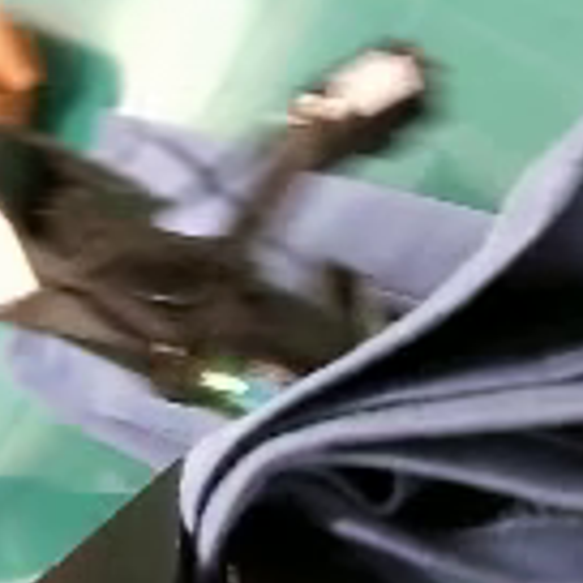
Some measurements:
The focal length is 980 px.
- Based on this photo, what's the distance between the spot at [165, 126] and the spot at [405, 272]?
A. 30 cm
B. 19 cm
- B
- What's the camera's distance to the spot at [426, 169]?
A. 243 cm
B. 140 cm
C. 47 cm
D. 81 cm
- C
- Estimate the real-world distance between the spot at [426, 169] and the spot at [387, 169]. Round it.
- 2 cm
